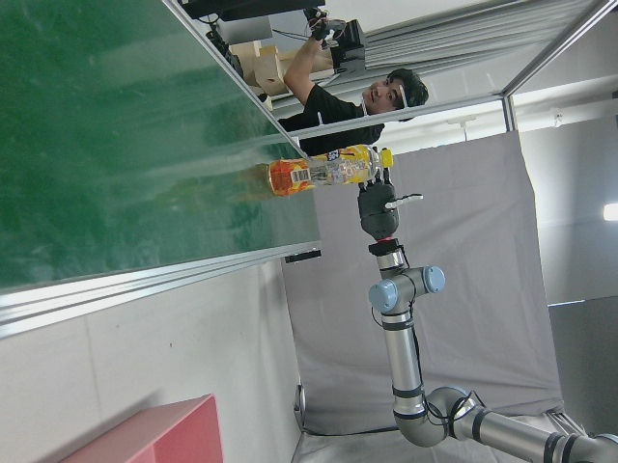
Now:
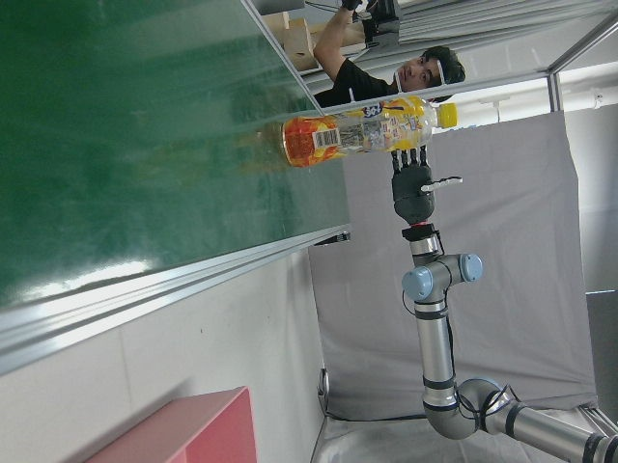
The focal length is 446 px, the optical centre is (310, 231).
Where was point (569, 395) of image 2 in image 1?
[537, 401]
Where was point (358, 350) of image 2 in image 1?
[333, 365]
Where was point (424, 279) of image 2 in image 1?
[389, 291]
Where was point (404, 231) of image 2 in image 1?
[370, 247]
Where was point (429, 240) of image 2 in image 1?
[394, 254]
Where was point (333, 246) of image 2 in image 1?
[306, 264]
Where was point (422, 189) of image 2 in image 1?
[386, 206]
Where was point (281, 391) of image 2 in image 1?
[254, 405]
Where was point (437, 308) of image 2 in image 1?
[403, 318]
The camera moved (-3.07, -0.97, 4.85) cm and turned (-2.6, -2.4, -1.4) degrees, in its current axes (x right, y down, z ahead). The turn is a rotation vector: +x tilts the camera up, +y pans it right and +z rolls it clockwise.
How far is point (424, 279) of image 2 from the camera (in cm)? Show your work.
In image 1: (389, 291)
Lens distortion: small
Without the rotation = (389, 291) rotated by (2.6, 2.4, 1.4) degrees = (407, 273)
Disparity in x = 407 − 424 = -17 px
Pixels from centre = 407 − 310 = 97 px
Depth = (focal length × move right − pixels from centre × move ahead) ÷ disparity = (446 × (-3.07) − 97 × 4.85) ÷ (-17) = (-1369.22 − 470.45) ÷ (-17) = -1839.67 ÷ (-17) = 108.2 cm
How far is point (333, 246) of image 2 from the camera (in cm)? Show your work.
In image 1: (306, 264)
Lens distortion: small
Without the rotation = (306, 264) rotated by (2.6, 2.4, 1.4) degrees = (324, 244)
Disparity in x = 324 − 333 = -9 px, too small to triangulate
Depth ≈ 161.6 cm
